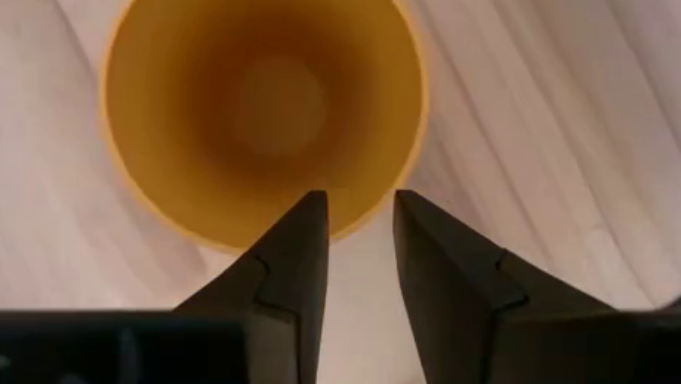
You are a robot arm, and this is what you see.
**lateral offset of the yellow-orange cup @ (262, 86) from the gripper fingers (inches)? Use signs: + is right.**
-1.6

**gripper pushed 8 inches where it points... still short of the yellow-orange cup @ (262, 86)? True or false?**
False.

